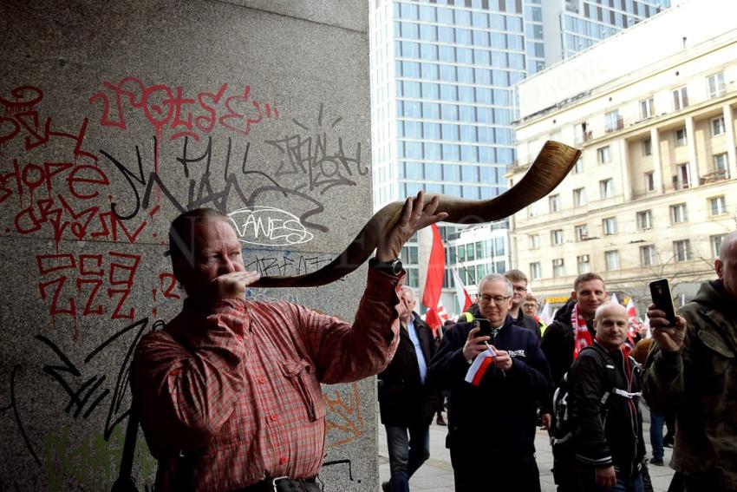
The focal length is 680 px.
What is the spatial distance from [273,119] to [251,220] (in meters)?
0.69

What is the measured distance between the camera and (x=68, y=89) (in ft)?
12.4

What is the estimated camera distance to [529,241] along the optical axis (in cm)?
6303

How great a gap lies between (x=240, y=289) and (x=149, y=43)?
247 centimetres

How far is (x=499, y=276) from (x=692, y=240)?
154ft

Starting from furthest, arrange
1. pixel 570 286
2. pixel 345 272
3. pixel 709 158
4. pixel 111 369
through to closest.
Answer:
pixel 570 286
pixel 709 158
pixel 111 369
pixel 345 272

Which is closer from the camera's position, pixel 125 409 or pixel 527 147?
pixel 125 409

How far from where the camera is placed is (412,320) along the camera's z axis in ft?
21.4

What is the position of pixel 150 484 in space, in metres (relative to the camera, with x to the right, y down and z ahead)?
(-1.20, 1.32, 3.73)

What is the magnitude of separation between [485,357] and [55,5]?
3.35 m

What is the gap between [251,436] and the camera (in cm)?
212

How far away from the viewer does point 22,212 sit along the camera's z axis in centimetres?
361

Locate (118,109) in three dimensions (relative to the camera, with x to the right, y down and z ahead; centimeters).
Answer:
(-145, -79, 391)

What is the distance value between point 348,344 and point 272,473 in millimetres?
531

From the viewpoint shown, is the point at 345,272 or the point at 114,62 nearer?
the point at 345,272

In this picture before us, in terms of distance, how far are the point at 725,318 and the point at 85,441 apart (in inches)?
129

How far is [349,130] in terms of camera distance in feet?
15.0

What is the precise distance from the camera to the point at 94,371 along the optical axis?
3643 mm

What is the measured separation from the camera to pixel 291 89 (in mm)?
4434

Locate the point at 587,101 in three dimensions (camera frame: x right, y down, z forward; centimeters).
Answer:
(1860, -1230, 5734)

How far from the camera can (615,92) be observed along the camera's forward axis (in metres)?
55.4

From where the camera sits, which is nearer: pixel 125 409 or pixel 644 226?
pixel 125 409

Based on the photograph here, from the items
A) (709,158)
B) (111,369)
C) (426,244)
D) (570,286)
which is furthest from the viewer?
(570,286)
